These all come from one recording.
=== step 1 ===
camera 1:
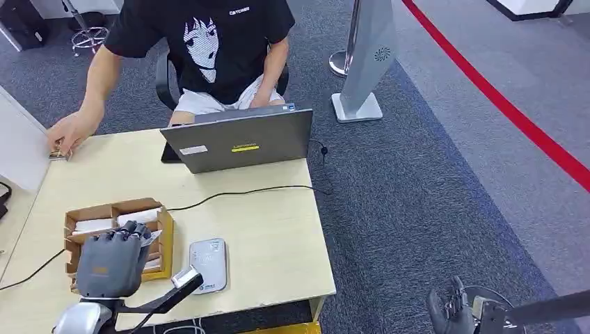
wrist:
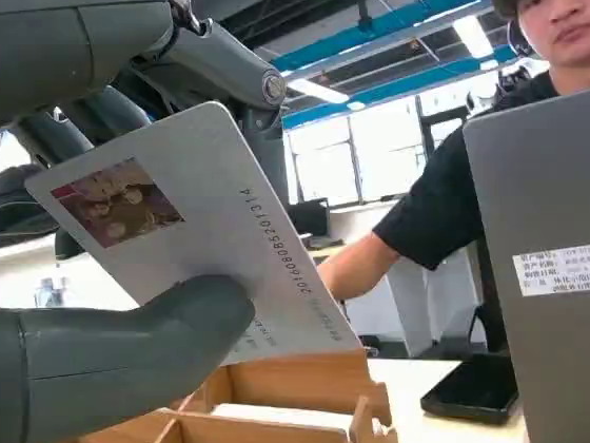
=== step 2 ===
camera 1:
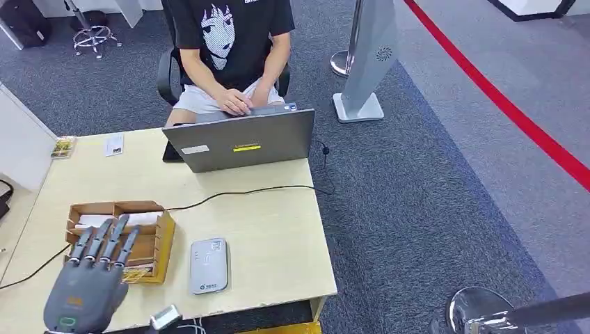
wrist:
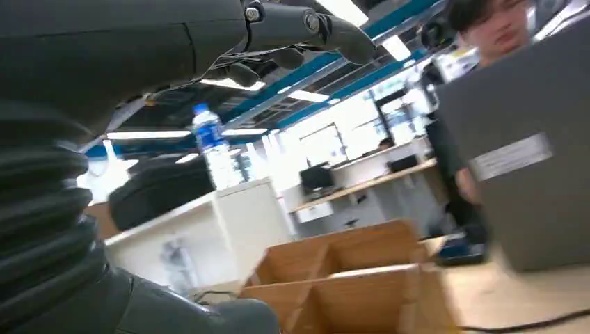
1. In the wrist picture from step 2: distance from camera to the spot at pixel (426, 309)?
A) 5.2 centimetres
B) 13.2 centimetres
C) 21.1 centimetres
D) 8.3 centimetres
C
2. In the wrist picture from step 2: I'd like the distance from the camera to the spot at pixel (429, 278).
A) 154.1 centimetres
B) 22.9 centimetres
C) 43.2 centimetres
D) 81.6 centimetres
B
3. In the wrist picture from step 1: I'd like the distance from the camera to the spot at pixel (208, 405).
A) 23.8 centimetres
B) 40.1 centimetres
A
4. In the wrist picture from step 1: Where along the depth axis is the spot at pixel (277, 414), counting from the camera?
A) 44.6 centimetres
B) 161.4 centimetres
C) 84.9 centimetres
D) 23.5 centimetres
D
